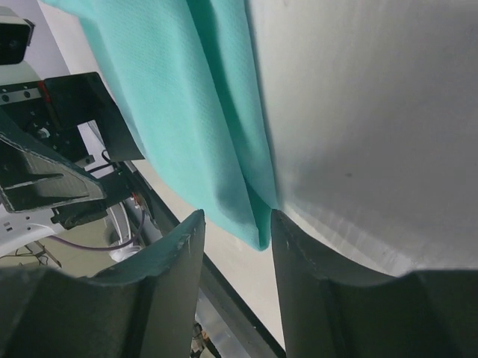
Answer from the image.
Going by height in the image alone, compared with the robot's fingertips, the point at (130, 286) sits lower.
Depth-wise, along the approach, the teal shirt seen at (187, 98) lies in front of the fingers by 1.5 in.
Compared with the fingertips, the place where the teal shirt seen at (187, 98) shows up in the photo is higher.
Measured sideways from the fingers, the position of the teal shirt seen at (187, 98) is 0.9 in left.
